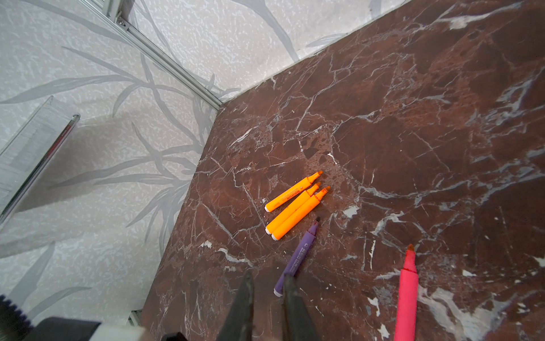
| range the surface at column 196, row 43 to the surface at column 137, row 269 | 0.68 meters |
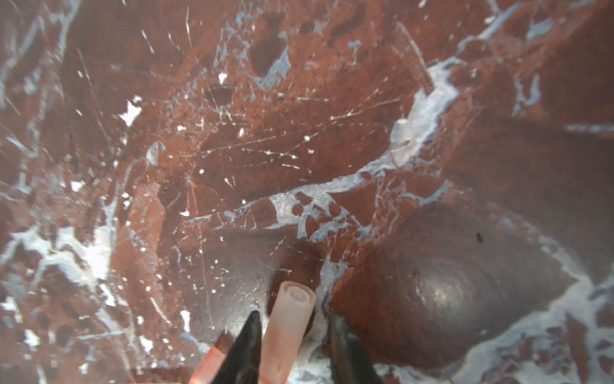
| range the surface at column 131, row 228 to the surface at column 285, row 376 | 0.10 meters |
